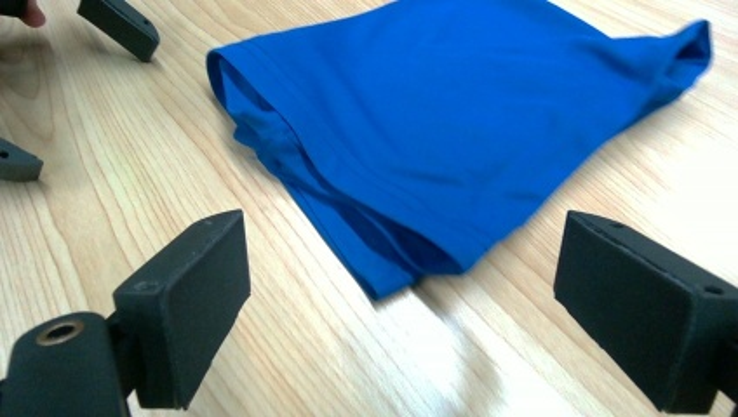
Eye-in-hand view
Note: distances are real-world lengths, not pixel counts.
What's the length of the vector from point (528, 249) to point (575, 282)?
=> 68 millimetres
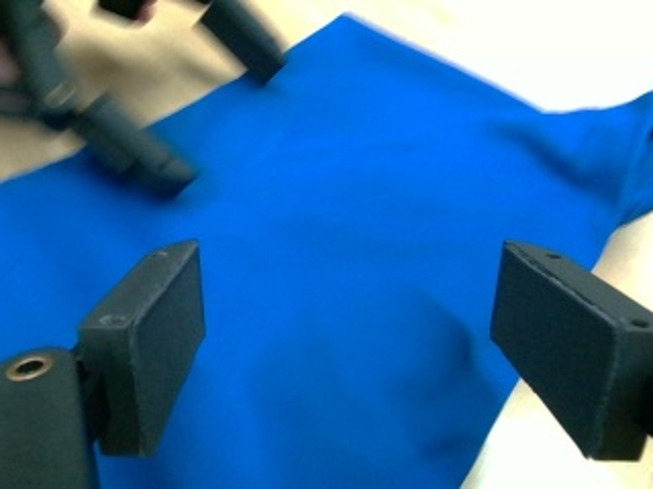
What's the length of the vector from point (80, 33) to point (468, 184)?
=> 232 millimetres
